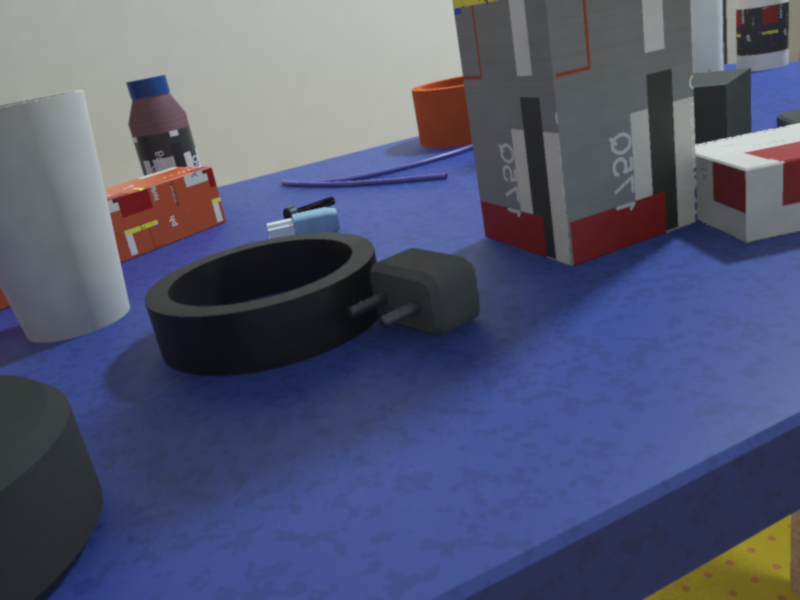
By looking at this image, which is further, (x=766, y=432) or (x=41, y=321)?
(x=41, y=321)

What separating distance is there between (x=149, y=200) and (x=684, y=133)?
313 mm

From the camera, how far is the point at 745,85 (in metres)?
0.401

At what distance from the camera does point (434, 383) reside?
235mm

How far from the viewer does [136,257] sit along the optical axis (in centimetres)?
45.9

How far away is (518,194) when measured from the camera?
32.9 centimetres

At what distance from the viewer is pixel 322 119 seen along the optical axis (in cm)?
93.0

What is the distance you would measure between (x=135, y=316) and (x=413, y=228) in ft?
0.501

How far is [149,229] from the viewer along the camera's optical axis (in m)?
0.463

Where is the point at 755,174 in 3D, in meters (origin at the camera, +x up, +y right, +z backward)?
(0.049, 0.139, -0.290)

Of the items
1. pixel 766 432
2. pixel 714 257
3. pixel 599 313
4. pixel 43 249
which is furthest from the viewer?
pixel 43 249

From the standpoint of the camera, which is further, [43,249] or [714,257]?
[43,249]

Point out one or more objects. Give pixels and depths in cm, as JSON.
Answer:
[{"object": "plug", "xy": [422, 292], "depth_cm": 26.0}]

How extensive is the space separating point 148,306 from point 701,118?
288 millimetres

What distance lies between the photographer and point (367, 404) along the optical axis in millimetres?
230

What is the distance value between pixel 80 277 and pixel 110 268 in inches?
0.64

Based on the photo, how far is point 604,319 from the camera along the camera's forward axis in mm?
257

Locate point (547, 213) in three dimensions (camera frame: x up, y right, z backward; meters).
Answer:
(0.037, 0.063, -0.313)
